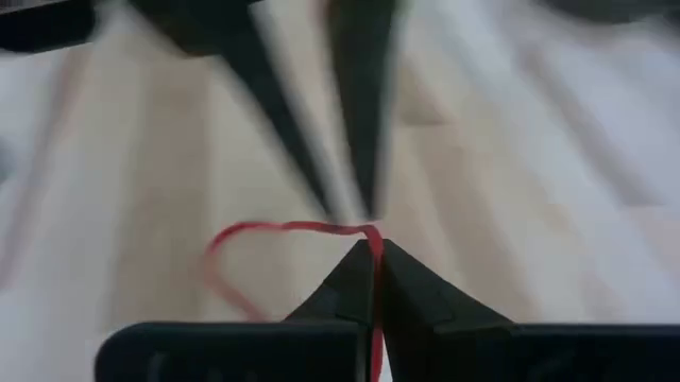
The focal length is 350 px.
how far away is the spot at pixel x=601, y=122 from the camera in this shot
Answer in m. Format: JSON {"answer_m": 0.274}
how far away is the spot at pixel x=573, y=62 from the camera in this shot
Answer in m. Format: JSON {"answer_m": 0.316}
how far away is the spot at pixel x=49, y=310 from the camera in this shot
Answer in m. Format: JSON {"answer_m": 0.159}
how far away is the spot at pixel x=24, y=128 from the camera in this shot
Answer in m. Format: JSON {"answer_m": 0.213}
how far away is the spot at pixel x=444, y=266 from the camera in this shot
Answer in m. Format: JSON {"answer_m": 0.192}
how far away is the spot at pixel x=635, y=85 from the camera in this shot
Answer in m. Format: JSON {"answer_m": 0.306}
